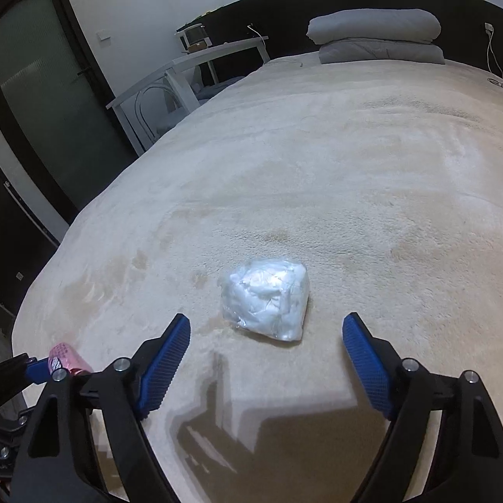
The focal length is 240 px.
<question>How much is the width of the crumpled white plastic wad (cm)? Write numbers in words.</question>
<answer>five centimetres</answer>
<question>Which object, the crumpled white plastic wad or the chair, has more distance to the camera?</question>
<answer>the chair</answer>
